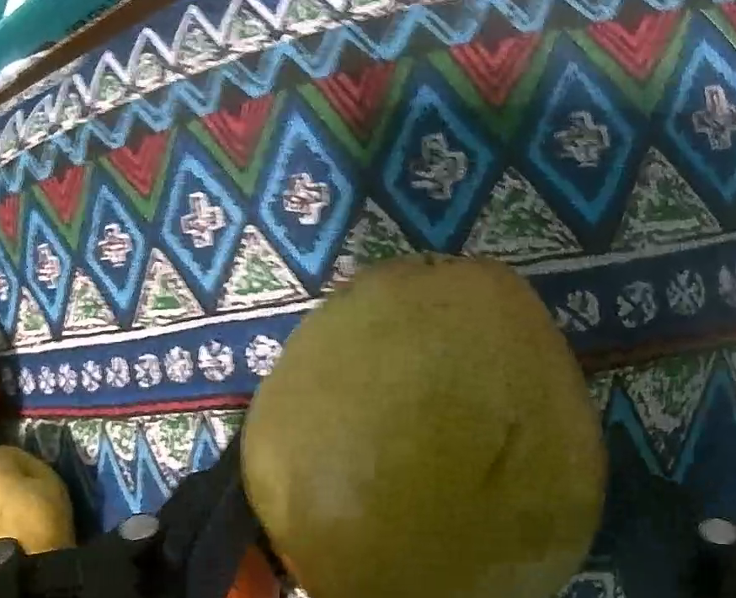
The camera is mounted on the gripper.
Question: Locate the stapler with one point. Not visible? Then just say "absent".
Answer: absent

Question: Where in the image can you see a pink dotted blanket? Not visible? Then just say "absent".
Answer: absent

